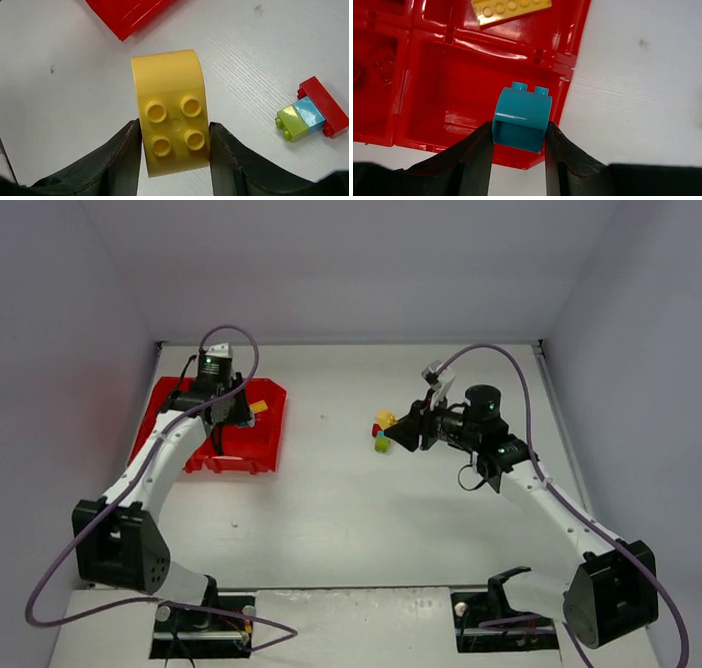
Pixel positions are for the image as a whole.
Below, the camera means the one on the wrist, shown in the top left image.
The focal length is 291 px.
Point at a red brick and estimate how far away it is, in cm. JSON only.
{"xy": [325, 107], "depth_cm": 30.0}
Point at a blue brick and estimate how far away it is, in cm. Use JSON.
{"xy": [308, 112], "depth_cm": 30.4}
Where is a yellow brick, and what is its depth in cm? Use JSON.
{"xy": [170, 96], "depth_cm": 13.1}
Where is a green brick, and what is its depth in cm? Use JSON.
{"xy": [290, 121], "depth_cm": 30.7}
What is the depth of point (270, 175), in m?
0.078
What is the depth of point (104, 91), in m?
0.447
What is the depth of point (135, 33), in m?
0.472
